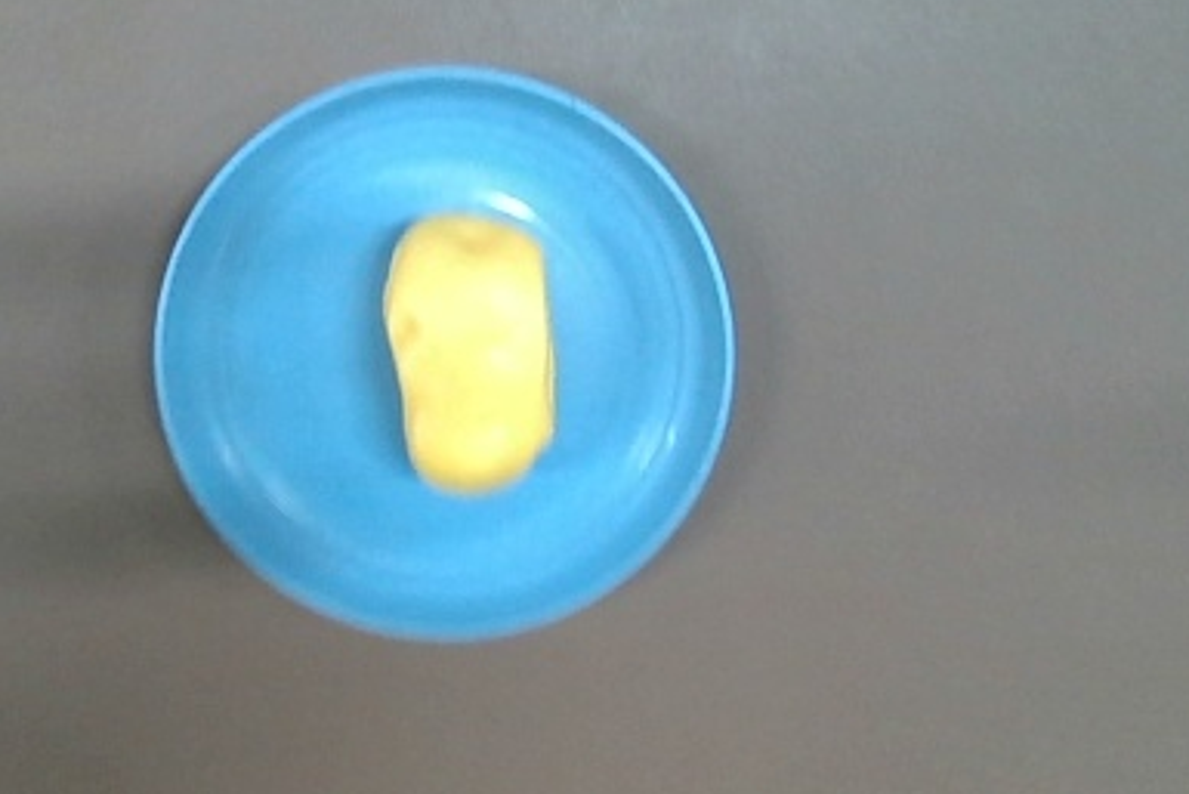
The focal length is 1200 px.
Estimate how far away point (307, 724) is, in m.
0.475
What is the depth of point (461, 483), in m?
0.400
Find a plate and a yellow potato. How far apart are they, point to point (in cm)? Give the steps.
Plate: pixel (273, 363), depth ≈ 42.5 cm
Yellow potato: pixel (464, 282), depth ≈ 38.2 cm
Difference across the image ≈ 7.1 cm
Depth difference = 42.5 − 38.2 = 4.3 cm
Distance = √(difference across the image² + depth difference²) = √(7.1² + 4.3²) = 8.3 cm
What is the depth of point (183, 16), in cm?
39.8
